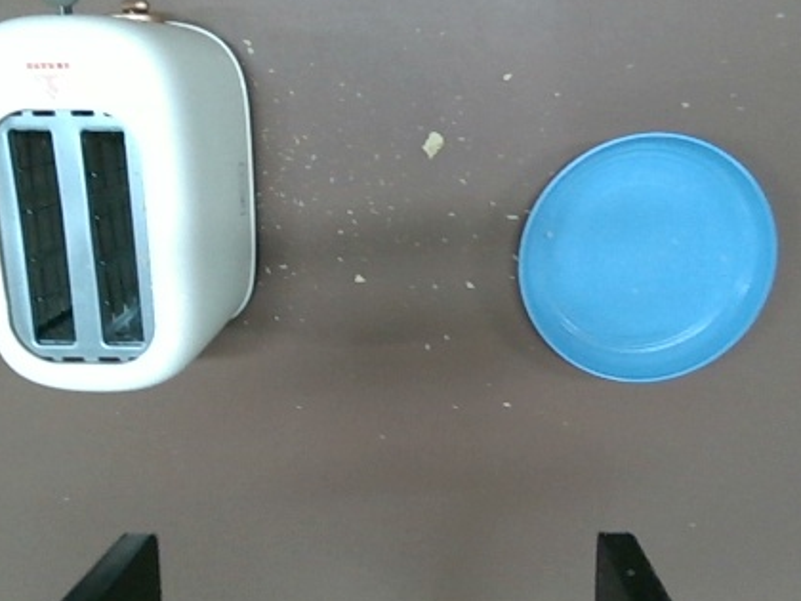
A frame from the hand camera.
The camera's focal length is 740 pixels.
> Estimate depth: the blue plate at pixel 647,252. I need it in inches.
Its depth is about 23.0 inches.
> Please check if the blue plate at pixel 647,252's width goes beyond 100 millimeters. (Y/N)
Y
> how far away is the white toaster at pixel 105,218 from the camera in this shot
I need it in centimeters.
Somewhere near 44.5 centimeters.
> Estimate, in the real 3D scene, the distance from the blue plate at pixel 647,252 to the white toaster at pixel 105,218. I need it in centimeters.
Close to 39.5 centimeters.
